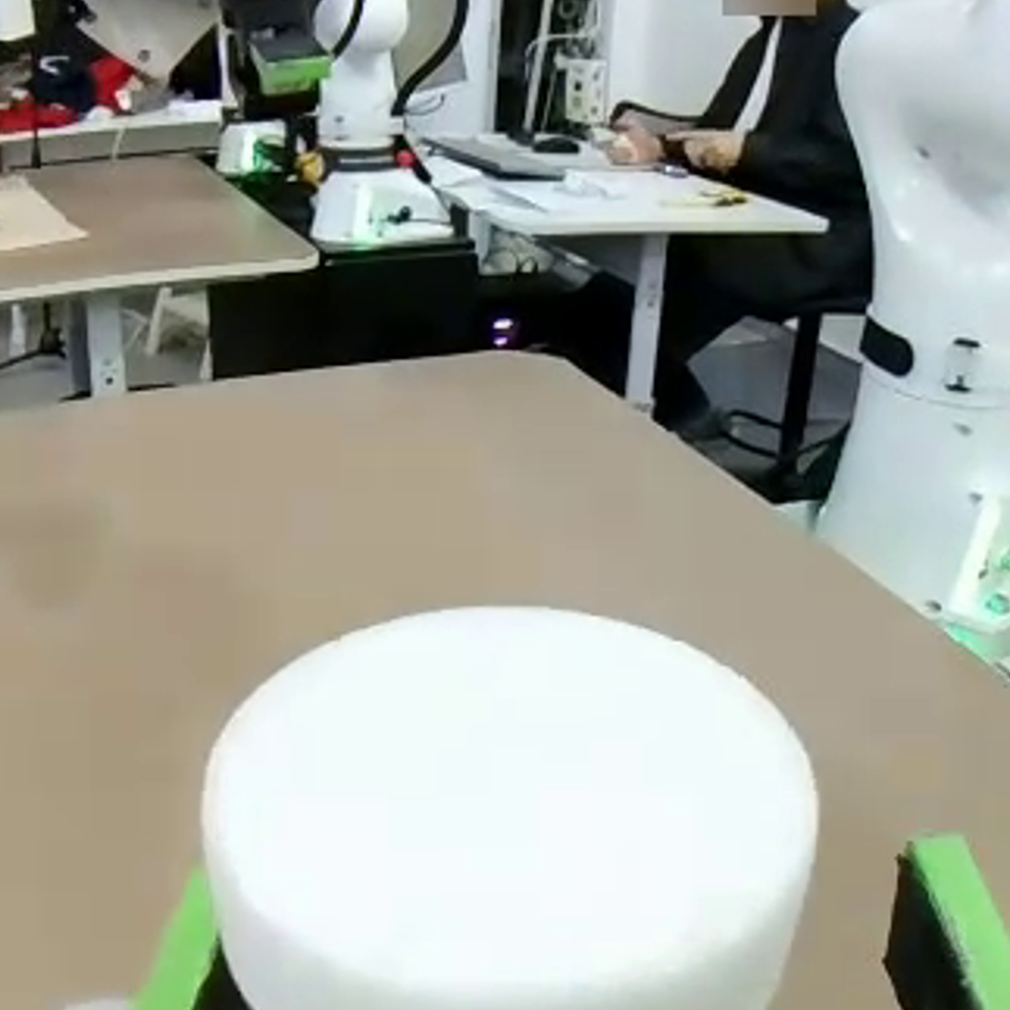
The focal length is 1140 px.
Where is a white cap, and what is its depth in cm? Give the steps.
Location: (511, 836)
Opposite edges: (207, 864), (811, 864)
Apparent size = 811 - 207 = 604 px
True size ≈ 4.6 cm
Distance = focal length * true size / apparent size = 1140 * 4.6 / 604 = 8.7 cm
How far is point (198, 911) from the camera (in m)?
0.12
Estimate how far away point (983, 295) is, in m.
0.64
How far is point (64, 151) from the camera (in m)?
3.09
